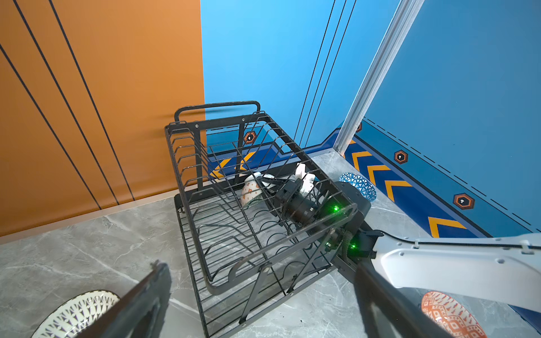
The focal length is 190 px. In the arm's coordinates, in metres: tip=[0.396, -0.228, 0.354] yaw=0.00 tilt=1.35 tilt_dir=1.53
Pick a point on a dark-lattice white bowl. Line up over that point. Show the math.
Dark-lattice white bowl: at (76, 316)
Where the gripper would land: below the image
Gap right in the image ≈ -0.244 m
Gap up in the image ≈ 0.051 m
Image right, in the arm's axes = (cos(yaw), sin(yaw)) = (cos(0.00), sin(0.00)) = (1.000, 0.000)
Image up, in the arm's axes = (-sin(yaw), cos(yaw)) = (0.000, 1.000)
Move = gap right * image right + gap up * image up = -0.244 * (1.000, 0.000) + 0.051 * (0.000, 1.000) = (-0.244, 0.051) m
Goal = tip + move = (0.396, -0.228) + (-0.244, 0.051) = (0.152, -0.177) m
Distance to move = sqrt((-0.244)^2 + 0.051^2) = 0.249 m
Lined up already (within 0.02 m)? 0.249 >= 0.02, so no
